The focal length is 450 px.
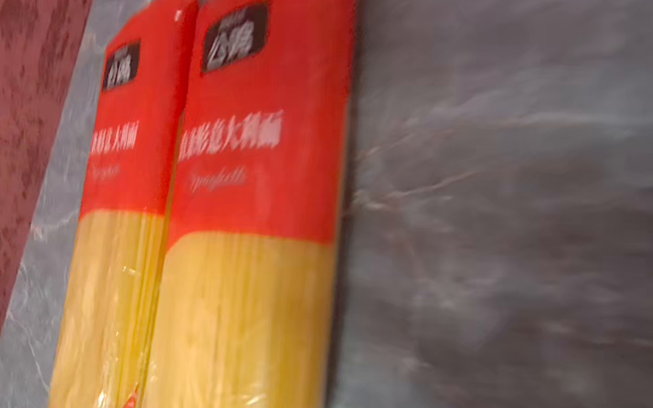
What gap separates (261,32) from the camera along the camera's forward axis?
171mm

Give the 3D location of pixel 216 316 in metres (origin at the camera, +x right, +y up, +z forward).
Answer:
(-0.041, -0.039, 0.159)

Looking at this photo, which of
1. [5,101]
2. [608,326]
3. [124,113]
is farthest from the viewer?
[5,101]

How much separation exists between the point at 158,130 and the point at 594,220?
6.40 inches

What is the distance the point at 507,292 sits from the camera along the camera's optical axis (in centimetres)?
14.0

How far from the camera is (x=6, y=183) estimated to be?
1.167 feet

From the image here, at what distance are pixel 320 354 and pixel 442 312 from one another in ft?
0.13

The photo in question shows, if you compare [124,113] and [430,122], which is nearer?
[430,122]

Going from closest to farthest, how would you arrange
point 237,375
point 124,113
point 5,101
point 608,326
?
1. point 608,326
2. point 237,375
3. point 124,113
4. point 5,101

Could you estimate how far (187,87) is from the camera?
202mm

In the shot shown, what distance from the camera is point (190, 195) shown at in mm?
178

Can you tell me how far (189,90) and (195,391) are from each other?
0.12 metres

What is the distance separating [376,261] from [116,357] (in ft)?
0.41

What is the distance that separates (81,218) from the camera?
226mm

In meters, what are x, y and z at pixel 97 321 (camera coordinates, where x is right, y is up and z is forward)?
(-0.112, -0.055, 0.200)

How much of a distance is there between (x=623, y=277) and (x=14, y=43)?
0.42 m

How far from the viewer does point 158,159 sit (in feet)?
0.65

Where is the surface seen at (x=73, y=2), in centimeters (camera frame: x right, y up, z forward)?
(-23.1, 17.4, 37.3)

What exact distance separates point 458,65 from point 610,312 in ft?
0.26

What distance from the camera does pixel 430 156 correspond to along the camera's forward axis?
0.16m

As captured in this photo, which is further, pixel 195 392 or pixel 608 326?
pixel 195 392

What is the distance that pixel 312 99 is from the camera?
157 millimetres

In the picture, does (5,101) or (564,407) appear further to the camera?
(5,101)
